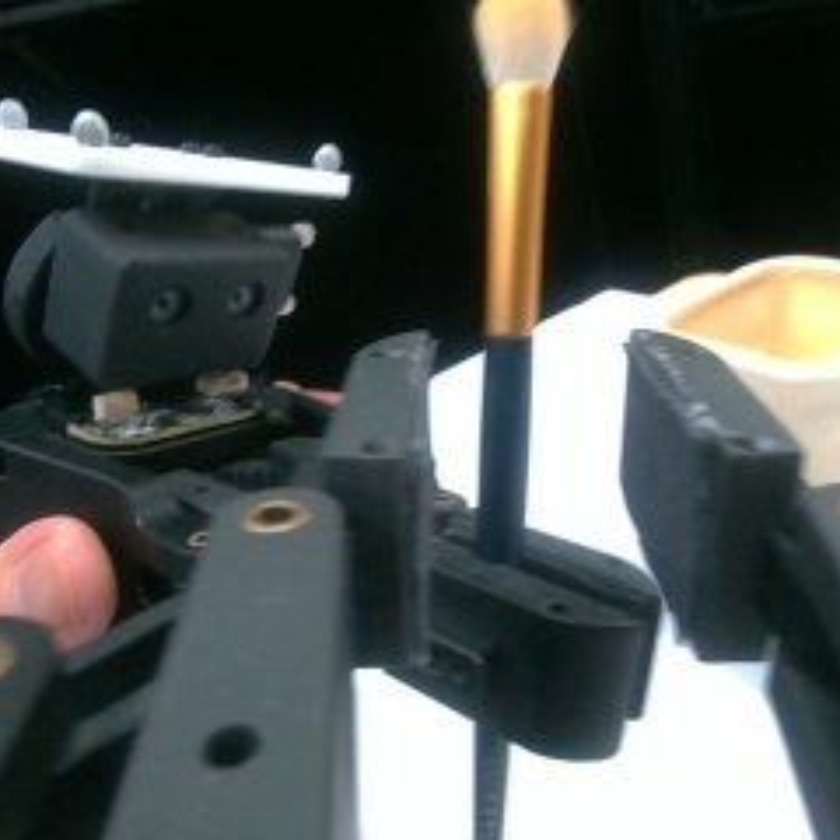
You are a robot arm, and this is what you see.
Q1. Panning a tight window horizontally from the cream square cup toward the gold ferrule: is that a pan to the left or right?
A1. Left

Q2. To grab the cream square cup from the side while staying clear of the gold ferrule, approach from its left or right side, camera's view?
A2. Right

Q3. If the two objects were slid sideways until they lined up along the camera's line of sight, which would be blocked from view, the cream square cup or the gold ferrule?
A3. The cream square cup

